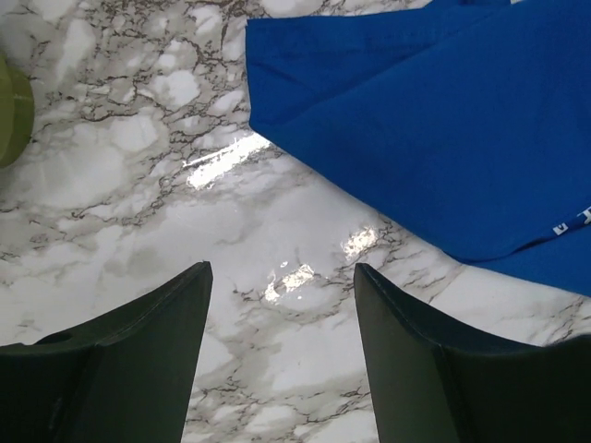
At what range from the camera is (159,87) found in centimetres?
23.5

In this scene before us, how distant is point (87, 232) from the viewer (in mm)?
261

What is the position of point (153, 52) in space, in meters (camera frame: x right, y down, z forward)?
(-0.093, -0.112, 0.230)

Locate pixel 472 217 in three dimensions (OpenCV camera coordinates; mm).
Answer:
(114, -6, 234)

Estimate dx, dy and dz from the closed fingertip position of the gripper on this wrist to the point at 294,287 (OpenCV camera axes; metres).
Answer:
(0.004, 0.026, 0.116)

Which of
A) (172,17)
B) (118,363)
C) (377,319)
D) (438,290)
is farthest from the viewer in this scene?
(438,290)

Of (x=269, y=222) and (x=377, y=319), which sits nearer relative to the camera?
(x=377, y=319)

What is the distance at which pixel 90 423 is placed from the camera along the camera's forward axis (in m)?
0.066

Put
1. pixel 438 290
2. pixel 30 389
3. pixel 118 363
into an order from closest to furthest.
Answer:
pixel 30 389
pixel 118 363
pixel 438 290

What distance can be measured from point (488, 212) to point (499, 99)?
70mm

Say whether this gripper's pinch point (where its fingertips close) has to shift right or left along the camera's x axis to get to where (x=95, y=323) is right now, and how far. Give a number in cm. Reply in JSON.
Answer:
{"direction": "left", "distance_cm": 4.2}

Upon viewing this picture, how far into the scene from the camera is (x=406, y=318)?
0.290ft

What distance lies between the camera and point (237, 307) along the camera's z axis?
0.271m

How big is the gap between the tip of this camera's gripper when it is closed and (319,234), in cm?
10.8

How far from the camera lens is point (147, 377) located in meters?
0.087

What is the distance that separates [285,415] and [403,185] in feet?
0.672

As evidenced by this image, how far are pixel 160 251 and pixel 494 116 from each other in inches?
9.46

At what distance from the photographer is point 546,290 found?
0.258 meters

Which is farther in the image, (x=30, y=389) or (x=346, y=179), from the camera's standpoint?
(x=346, y=179)

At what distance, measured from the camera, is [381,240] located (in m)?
0.254

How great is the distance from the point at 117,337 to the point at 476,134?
0.223 meters

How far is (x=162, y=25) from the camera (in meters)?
0.226

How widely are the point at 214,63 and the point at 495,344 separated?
0.739 feet

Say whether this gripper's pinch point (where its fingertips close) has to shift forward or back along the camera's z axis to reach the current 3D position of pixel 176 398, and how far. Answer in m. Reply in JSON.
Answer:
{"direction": "back", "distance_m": 0.041}

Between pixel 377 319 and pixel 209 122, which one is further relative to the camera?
pixel 209 122

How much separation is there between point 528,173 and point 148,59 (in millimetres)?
255

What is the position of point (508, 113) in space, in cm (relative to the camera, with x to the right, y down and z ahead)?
(12.9, -6.9, 21.9)
